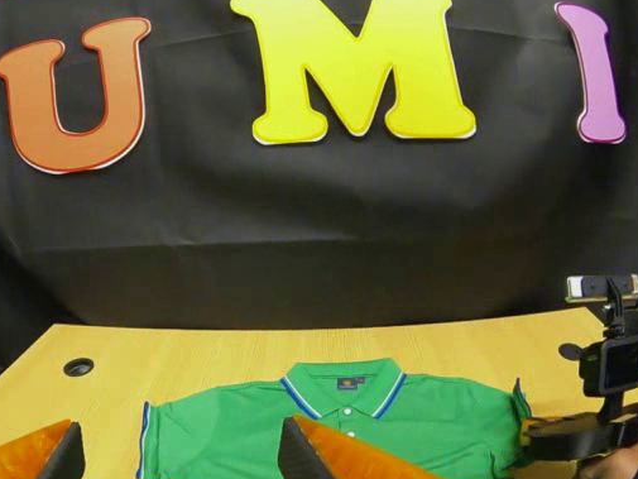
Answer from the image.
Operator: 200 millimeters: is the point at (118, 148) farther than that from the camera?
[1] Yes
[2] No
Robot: [1]
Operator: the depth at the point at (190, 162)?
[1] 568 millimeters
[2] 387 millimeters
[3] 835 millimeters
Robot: [1]
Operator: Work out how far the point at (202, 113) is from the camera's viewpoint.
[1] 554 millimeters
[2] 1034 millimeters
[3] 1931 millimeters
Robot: [1]
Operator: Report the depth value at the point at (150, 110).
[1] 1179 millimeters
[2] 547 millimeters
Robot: [2]
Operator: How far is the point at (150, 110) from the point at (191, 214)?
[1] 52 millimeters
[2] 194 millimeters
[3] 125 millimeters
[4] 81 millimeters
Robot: [2]
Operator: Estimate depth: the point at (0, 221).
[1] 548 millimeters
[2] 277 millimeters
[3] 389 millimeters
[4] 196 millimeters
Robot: [1]
